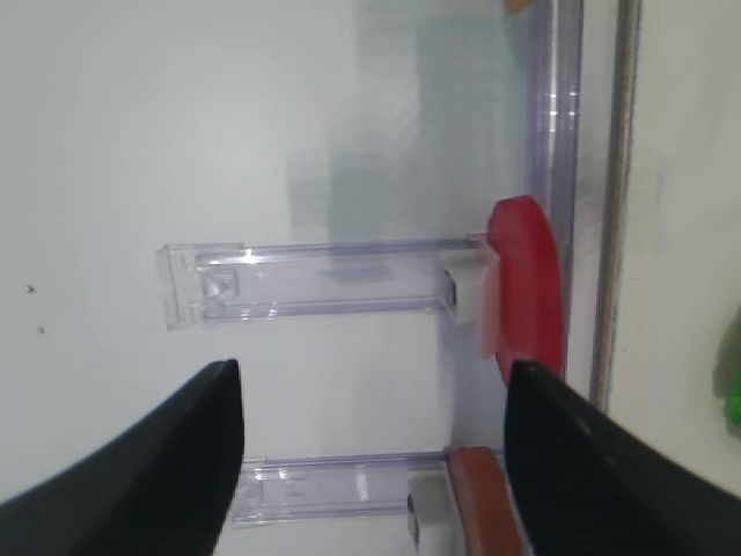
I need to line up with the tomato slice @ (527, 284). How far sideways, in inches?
Best guess: 2.1 in to the right.
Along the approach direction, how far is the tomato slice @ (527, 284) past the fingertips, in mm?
73 mm in the pointing direction.
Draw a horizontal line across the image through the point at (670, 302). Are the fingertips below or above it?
In the image, the fingertips are below the point at (670, 302).
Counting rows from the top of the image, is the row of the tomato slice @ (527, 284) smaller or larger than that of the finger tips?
The row number is smaller for the tomato slice @ (527, 284).
